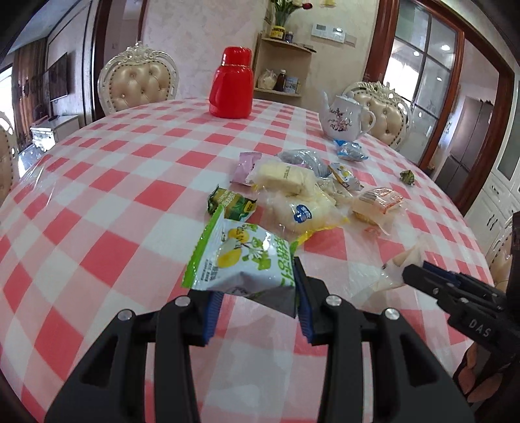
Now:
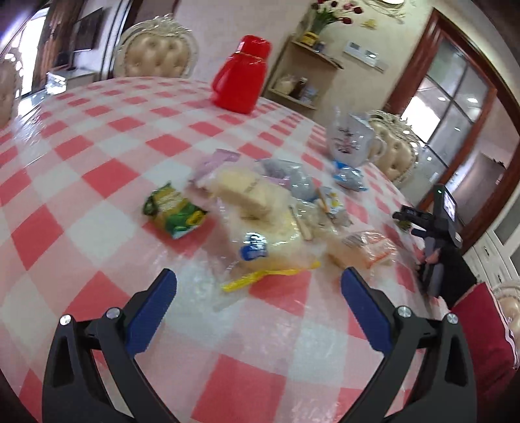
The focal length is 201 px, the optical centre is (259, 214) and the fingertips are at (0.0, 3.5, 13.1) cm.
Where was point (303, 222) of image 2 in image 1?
[326, 193]
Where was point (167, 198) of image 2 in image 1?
[224, 197]
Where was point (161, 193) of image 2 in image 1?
[217, 194]
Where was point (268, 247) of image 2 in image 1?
[311, 211]
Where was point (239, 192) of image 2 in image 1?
[280, 178]
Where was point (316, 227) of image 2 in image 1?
[336, 195]
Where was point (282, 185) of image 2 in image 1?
[306, 167]
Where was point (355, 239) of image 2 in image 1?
[369, 195]
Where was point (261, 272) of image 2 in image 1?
[311, 230]
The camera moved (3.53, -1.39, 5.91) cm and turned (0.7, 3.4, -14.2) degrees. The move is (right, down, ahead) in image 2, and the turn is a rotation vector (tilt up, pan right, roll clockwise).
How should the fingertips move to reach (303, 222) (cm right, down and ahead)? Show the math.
Same point in image 1: (326, 193)
Lens distortion: too large to triangulate
Depth by eye ≈ 23.3 cm
Right of the camera ≈ 5.3 cm
Down from the camera ≈ 0.9 cm
From the fingertips = (right, down, depth) - fingertips = (5.3, 0.9, 23.3) - (0.0, 3.5, 13.1) = (5.3, -2.6, 10.2) cm
Is that point where the fingertips would close? no
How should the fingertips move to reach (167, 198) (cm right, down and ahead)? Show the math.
Same point in image 1: (224, 197)
Lens distortion: too large to triangulate
Depth by eye ≈ 17.0 cm
Right of the camera ≈ -8.4 cm
Down from the camera ≈ -1.4 cm
From the fingertips = (right, down, depth) - fingertips = (-8.4, -1.4, 17.0) - (0.0, 3.5, 13.1) = (-8.4, -4.9, 3.9) cm
Is that point where the fingertips would close? no
